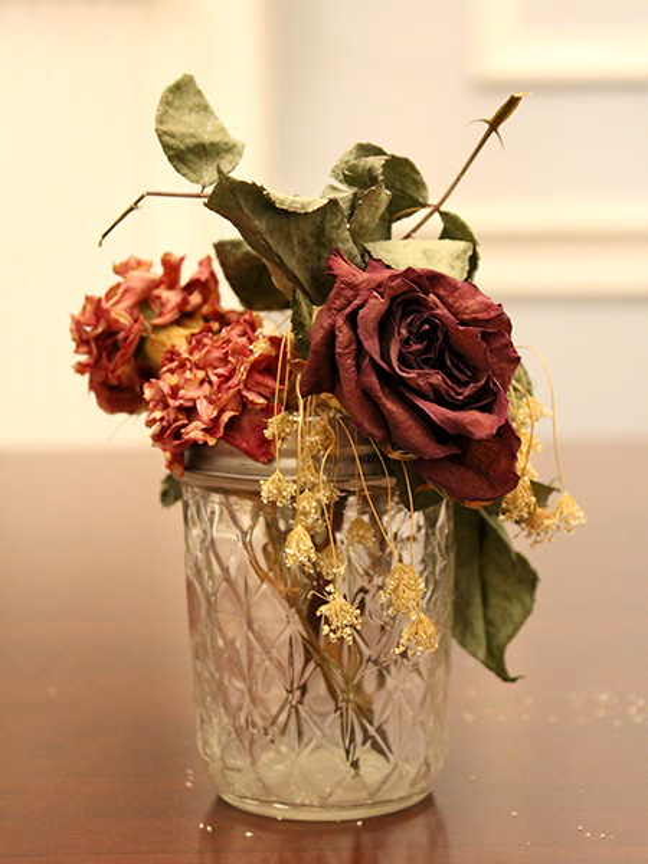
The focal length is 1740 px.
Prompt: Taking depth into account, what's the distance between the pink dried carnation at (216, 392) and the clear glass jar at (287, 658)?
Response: About 7.3 cm

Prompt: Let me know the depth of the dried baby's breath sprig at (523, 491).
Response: About 44.7 cm

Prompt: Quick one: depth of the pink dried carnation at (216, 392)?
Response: About 43.9 cm

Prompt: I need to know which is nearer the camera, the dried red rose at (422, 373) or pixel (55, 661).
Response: The dried red rose at (422, 373)

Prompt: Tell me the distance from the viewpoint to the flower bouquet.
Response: About 43.5 cm

